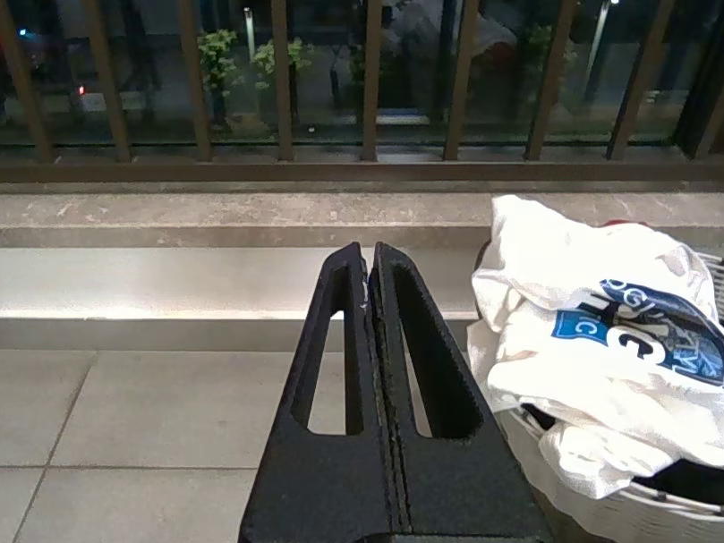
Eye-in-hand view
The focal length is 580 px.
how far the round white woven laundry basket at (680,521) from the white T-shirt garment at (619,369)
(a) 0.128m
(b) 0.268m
(a) 0.128m

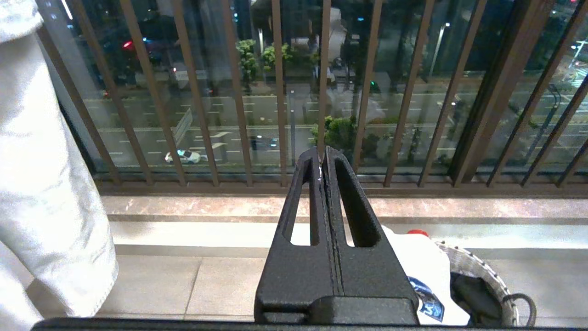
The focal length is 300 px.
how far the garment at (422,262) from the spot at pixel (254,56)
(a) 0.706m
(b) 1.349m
(a) 0.706m

